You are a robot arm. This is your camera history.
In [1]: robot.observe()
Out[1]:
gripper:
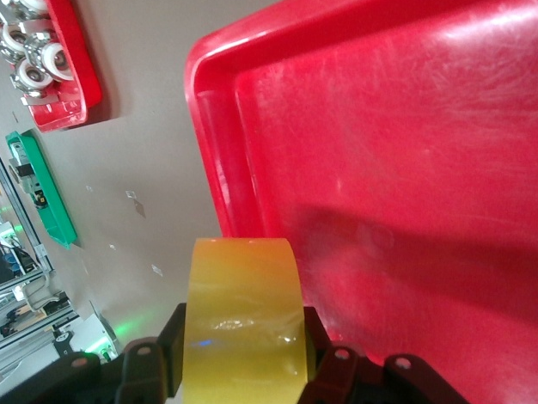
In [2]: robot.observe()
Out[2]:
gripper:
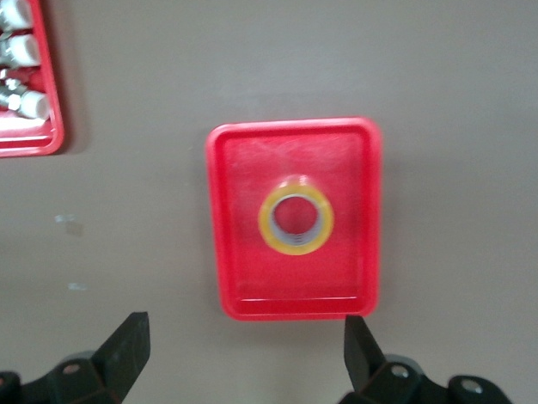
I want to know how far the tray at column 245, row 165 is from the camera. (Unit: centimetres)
54.1 centimetres
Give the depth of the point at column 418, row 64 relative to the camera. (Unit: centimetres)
49.0 centimetres
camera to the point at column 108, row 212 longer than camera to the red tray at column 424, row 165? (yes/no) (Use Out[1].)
yes
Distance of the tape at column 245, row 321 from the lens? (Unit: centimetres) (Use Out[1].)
14.7 centimetres
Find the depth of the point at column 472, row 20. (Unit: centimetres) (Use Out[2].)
47.1 centimetres
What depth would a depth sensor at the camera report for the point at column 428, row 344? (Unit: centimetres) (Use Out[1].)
20.7 centimetres
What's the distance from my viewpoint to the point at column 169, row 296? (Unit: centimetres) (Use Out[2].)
60.6 centimetres
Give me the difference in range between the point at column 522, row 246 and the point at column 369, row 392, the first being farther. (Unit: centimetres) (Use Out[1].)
4.7 centimetres
